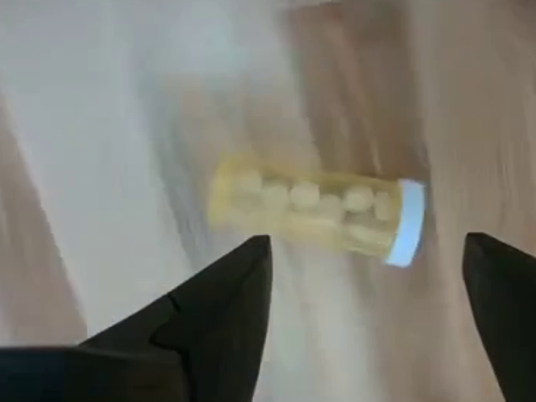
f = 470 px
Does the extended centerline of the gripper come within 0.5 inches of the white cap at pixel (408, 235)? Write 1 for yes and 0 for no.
0
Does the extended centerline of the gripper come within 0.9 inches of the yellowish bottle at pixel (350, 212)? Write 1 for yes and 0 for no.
1
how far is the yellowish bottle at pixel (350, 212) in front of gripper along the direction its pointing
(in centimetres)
4.7 centimetres
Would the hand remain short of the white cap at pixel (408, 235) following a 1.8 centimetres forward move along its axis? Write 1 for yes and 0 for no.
1
